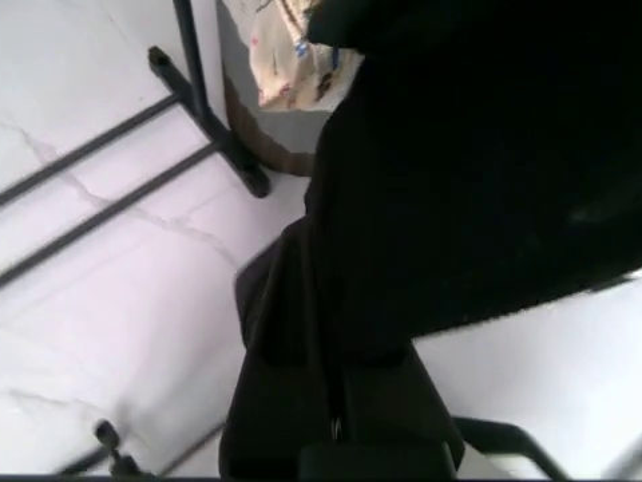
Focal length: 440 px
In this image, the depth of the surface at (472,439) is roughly 49.2 centimeters.
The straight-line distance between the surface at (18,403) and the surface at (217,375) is 31.1 centimeters.
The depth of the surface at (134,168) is 80.3 centimeters.
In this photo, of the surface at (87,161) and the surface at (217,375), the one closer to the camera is the surface at (217,375).
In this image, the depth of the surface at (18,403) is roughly 62.8 centimeters.
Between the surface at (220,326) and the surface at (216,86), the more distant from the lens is the surface at (216,86).
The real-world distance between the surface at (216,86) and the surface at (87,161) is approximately 29.2 centimeters.
